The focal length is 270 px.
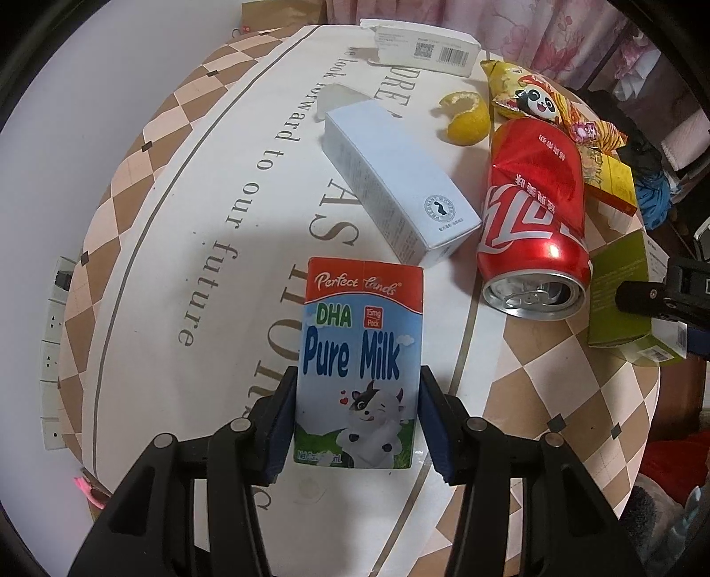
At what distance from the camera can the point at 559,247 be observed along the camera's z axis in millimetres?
87

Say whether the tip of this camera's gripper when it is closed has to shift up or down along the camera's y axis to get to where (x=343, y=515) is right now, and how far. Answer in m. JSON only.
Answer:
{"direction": "down", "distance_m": 0.080}

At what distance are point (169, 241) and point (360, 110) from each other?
146 mm

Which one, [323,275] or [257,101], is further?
[257,101]

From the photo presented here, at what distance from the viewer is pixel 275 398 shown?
0.286 feet

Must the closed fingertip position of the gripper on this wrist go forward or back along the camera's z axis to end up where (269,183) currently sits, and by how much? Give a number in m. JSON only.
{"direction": "forward", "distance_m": 0.024}

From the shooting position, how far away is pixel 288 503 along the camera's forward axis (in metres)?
0.114

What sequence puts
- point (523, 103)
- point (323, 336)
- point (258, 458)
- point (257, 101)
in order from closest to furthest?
point (258, 458), point (323, 336), point (523, 103), point (257, 101)

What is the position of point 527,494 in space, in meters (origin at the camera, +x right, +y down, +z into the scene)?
(0.050, 0.056, 0.052)

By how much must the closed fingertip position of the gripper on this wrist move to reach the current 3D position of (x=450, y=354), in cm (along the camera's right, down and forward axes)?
(4.9, -0.7, 0.3)

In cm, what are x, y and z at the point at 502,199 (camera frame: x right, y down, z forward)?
(6.5, -4.6, 10.3)

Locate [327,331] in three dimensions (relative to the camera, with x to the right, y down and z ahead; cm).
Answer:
(-1.1, 1.1, 10.1)

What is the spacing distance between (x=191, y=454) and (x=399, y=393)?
0.075 metres

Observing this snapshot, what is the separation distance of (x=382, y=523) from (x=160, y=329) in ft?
0.560

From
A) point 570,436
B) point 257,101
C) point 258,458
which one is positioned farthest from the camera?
point 257,101

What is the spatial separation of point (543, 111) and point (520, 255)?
0.555 ft

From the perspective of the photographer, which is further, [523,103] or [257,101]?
[257,101]

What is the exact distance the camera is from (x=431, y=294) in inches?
5.52

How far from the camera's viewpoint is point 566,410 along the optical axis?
0.412 ft

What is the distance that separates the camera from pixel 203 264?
5.62 inches

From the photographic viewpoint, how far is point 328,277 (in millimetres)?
105

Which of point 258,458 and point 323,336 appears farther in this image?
point 323,336

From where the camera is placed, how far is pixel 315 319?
10.2cm

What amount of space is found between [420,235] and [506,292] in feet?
0.177

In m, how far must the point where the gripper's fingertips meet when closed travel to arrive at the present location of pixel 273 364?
0.042

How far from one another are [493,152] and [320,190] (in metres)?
0.102

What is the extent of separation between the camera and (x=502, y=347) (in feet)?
0.441
